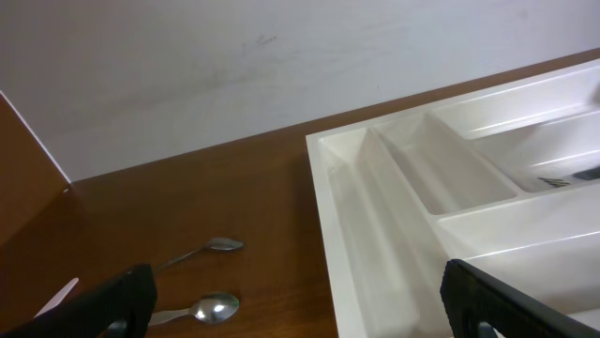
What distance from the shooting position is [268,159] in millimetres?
516

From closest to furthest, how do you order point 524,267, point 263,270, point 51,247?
point 524,267, point 263,270, point 51,247

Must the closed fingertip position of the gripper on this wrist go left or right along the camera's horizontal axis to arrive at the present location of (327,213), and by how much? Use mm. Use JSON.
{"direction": "right", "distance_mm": 26}

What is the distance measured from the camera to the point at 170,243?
1.289 feet

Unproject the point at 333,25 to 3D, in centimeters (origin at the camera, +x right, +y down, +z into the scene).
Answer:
(5.5, -24.9, 52.6)

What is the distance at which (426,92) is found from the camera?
23.31 inches

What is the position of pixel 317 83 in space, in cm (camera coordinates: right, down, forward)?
(3.0, -16.3, 57.3)

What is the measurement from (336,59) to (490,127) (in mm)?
278

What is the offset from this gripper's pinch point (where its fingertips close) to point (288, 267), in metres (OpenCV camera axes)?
(-0.013, 0.066, 0.218)

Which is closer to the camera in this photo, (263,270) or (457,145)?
(263,270)

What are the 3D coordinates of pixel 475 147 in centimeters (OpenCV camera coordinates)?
(20.7, -2.6, 35.9)

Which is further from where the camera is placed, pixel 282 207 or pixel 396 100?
pixel 396 100

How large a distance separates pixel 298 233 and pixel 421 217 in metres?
0.139

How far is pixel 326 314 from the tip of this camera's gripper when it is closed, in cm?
18.9

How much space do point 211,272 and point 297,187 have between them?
158 millimetres

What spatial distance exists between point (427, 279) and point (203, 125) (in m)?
0.485

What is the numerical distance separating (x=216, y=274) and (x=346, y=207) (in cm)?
17.0

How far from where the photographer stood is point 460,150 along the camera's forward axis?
13.47 inches

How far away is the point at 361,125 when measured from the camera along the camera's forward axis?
43.3 centimetres

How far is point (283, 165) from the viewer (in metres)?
0.485

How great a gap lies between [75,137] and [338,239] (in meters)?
0.601

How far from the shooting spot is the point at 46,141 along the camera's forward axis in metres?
0.602

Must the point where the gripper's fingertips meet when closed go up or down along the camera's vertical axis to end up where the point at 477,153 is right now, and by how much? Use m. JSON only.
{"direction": "up", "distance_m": 0.051}

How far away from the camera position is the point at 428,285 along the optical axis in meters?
0.263

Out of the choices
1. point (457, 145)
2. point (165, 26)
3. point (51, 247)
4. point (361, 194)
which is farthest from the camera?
point (165, 26)

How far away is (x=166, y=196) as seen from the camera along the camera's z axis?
49.9 cm

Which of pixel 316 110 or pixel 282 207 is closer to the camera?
pixel 282 207
